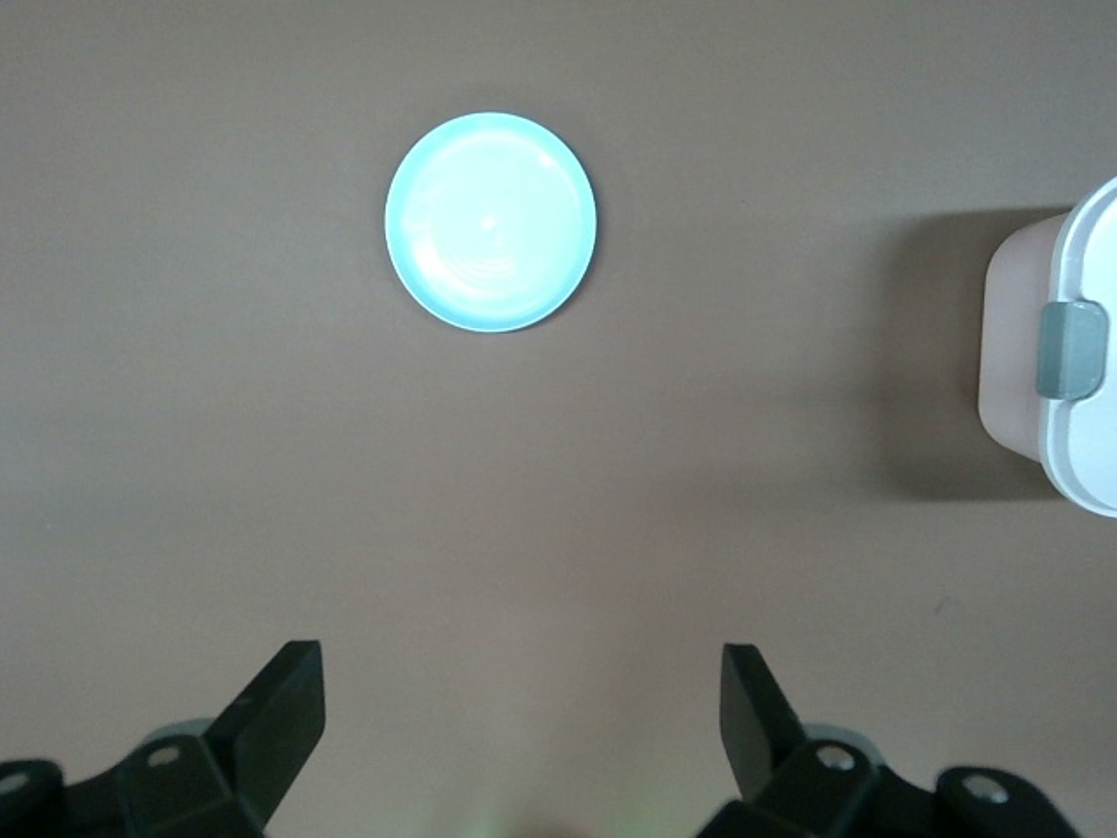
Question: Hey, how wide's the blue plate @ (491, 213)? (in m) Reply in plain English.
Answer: From the image, the width of the blue plate @ (491, 213) is estimated at 0.185 m.

